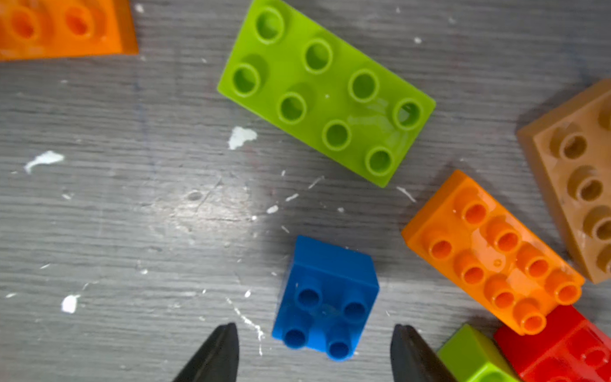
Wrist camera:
3D dist the point at 545,263 to the point at 327,138 = 3 in
the point at 327,138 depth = 4 in
estimated depth of the point at 35,155 = 4 in
